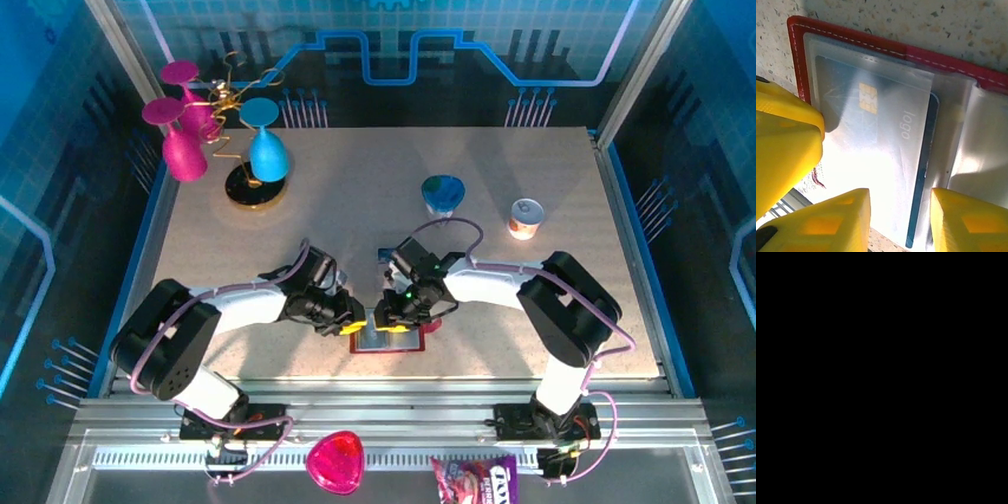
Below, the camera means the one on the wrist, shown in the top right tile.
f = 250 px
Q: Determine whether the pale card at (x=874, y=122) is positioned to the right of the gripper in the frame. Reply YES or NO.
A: NO
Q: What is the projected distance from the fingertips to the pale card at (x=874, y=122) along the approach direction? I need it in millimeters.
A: About 16 mm along the axis.
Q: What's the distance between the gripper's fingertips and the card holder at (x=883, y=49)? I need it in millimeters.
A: Around 56 mm to the card holder at (x=883, y=49).
